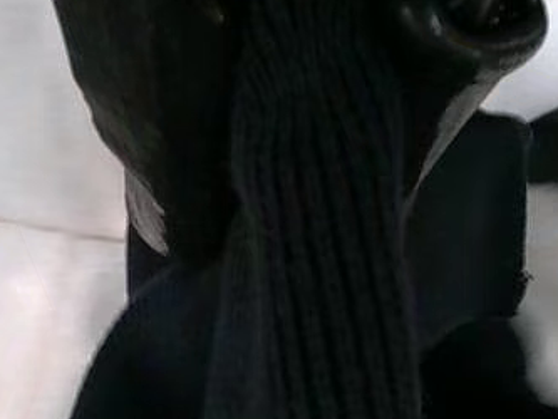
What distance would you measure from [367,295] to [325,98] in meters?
0.017

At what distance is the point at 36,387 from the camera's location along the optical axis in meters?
0.780

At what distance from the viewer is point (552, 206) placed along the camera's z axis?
2.219ft

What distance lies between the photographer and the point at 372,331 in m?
0.058

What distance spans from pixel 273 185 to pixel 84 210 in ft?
2.497

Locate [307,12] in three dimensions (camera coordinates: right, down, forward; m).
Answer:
(0.002, -0.017, 0.060)

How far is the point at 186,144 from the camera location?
6.8 centimetres

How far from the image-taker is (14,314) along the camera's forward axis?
788mm

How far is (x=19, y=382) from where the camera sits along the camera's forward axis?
78.3 centimetres

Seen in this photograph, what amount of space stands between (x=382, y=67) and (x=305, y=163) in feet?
0.035

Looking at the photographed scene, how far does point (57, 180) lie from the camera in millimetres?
791

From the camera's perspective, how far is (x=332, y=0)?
0.196 ft

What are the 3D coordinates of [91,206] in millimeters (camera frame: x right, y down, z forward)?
(-222, -3, 784)

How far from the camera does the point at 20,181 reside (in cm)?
79.7

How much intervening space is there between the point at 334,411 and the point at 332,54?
31 mm

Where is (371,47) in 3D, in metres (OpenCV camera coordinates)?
(0.008, -0.014, 0.060)
